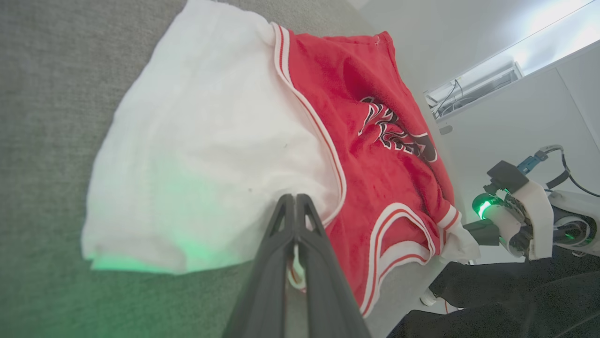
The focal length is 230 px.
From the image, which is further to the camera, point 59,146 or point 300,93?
point 300,93

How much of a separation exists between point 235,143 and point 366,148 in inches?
4.98

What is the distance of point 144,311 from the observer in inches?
3.42

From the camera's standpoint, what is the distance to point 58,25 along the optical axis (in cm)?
8.7

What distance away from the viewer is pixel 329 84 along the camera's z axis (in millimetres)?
181

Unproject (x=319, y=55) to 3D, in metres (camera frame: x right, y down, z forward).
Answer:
(0.016, -0.082, 0.174)

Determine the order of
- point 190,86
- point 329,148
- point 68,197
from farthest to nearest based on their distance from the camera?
point 329,148 > point 190,86 > point 68,197

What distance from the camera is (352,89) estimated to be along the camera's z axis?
0.638 feet

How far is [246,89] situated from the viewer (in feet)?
0.44

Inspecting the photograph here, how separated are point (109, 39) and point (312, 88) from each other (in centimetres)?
11.6

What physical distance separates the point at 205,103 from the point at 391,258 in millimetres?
188

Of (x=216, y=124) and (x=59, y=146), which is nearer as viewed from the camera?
(x=59, y=146)

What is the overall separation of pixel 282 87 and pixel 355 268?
0.13 metres

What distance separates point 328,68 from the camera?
179mm

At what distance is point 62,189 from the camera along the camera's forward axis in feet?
0.26

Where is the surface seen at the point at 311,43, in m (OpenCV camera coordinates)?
(0.010, -0.089, 0.170)

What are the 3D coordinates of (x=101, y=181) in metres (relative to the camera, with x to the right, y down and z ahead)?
(-0.070, 0.007, 0.079)

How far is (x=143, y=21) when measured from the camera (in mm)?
111

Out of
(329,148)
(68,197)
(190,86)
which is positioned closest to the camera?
(68,197)

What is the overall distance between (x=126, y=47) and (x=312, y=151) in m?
0.11

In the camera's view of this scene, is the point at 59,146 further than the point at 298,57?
No

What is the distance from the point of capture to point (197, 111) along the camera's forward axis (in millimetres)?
115
